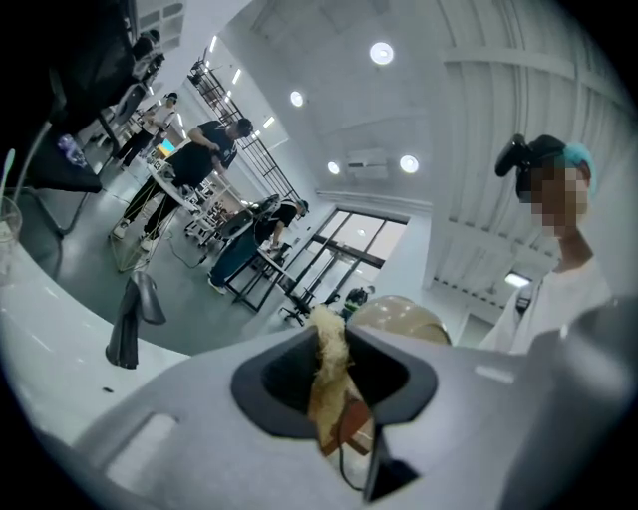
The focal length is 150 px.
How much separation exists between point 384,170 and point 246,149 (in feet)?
18.006

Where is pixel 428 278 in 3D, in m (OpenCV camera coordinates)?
(2.241, 0.564, 2.993)

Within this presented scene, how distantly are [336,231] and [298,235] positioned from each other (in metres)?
1.843

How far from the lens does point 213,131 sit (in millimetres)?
987

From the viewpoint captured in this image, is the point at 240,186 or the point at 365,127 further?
the point at 240,186

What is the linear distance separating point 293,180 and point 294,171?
45.9 cm

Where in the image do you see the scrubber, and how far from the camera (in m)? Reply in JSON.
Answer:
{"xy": [330, 348], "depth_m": 0.099}

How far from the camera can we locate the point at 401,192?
17.565ft

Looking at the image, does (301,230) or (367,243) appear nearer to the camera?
(367,243)

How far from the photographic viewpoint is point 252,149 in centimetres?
514.9

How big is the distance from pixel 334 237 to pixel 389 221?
2354mm

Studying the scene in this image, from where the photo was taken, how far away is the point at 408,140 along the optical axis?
3812 mm

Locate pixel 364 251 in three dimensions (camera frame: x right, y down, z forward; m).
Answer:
(1.308, -0.063, 5.304)

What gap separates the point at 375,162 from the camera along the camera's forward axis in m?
4.964

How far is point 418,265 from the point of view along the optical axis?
380.2cm

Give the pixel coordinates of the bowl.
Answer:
(403, 317)

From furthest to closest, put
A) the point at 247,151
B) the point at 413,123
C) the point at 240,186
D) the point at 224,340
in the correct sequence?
the point at 240,186 > the point at 247,151 > the point at 413,123 > the point at 224,340

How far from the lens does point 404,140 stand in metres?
3.898

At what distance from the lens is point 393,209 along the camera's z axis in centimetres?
532.8
